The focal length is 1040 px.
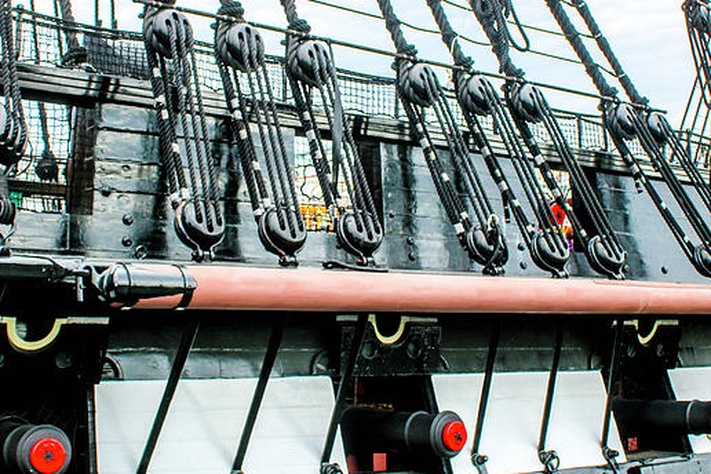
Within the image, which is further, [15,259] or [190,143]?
[190,143]

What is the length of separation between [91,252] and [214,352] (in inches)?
30.0

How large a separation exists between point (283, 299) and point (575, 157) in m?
3.82

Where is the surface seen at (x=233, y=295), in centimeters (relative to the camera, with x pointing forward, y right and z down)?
(407, -48, 23)

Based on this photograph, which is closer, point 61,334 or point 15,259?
point 15,259

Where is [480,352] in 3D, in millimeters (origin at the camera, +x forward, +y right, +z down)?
(6146, 729, 671)

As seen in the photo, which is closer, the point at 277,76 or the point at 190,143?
the point at 190,143

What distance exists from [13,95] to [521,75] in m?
3.77

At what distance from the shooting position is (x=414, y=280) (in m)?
4.71

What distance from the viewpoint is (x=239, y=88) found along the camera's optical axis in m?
5.42

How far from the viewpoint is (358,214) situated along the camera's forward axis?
213 inches

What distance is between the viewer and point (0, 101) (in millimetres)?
4367

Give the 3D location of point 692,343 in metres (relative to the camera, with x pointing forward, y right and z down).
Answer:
(7.58, 2.42, 0.76)

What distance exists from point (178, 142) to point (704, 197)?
434 centimetres

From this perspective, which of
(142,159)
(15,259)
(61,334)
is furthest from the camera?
(142,159)

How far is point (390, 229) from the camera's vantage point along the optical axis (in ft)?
21.0

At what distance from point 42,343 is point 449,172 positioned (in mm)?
3361

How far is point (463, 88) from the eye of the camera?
675 centimetres

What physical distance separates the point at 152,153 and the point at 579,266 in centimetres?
359

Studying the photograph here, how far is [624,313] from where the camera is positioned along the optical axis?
567cm

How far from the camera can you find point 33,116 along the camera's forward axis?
6405mm

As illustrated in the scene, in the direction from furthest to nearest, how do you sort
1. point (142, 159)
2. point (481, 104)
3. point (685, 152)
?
1. point (685, 152)
2. point (481, 104)
3. point (142, 159)

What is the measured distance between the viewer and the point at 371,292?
453 centimetres
